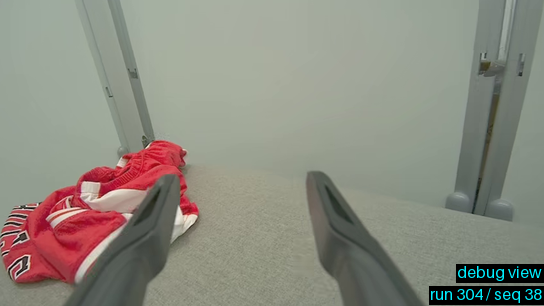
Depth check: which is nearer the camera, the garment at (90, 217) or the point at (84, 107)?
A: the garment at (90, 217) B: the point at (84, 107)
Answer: A
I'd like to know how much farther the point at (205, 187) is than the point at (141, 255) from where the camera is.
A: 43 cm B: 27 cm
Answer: A
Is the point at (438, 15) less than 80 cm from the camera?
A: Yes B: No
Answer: A
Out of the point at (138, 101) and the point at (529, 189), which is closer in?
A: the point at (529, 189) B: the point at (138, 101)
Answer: A
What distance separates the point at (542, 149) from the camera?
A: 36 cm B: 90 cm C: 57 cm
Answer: C
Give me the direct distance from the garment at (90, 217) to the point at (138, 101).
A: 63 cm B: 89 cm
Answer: B
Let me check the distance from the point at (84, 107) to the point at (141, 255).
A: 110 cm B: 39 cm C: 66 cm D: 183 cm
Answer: A
